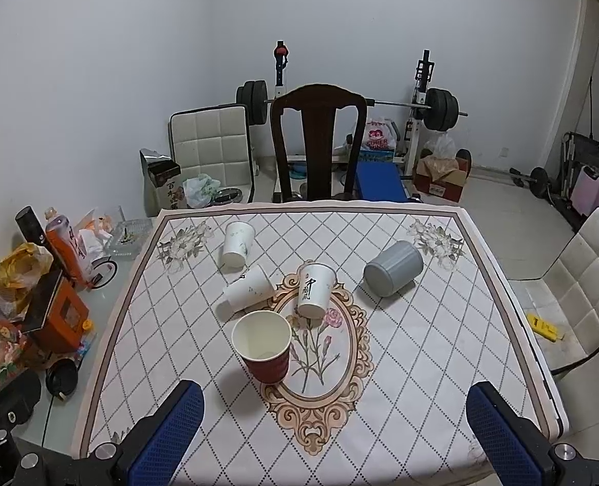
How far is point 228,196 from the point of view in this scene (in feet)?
4.880

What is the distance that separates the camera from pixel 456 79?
205.8 centimetres

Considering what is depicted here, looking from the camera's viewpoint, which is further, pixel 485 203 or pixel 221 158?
pixel 485 203

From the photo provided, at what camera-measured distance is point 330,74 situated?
6.883 feet

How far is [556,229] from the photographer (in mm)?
2017

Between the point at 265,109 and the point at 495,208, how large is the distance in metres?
1.906

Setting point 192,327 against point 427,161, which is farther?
point 427,161

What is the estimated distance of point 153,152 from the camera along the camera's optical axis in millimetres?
1296

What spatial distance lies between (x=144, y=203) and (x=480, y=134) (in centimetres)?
262.0

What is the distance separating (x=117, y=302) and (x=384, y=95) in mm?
2267

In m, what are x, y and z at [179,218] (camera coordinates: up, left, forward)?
(0.077, 0.346, 0.867)

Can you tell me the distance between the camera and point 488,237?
1.900 meters

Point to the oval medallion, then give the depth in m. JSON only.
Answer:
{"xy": [332, 406], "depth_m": 0.449}

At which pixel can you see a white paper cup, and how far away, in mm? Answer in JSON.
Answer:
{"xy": [247, 292], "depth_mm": 578}

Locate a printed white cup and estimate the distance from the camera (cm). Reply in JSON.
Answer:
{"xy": [315, 289], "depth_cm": 56.5}

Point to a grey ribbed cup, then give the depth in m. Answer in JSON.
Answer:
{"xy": [393, 269], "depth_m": 0.579}

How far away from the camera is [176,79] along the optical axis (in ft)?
4.756

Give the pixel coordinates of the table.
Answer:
(193, 437)

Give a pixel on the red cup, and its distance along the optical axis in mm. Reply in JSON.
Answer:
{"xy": [263, 347], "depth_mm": 445}

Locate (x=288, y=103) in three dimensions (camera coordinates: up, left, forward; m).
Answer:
(0.608, 0.057, 1.284)

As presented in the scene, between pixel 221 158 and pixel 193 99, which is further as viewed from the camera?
pixel 193 99

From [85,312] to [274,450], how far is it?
534 millimetres

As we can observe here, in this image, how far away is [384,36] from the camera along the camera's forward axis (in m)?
1.880
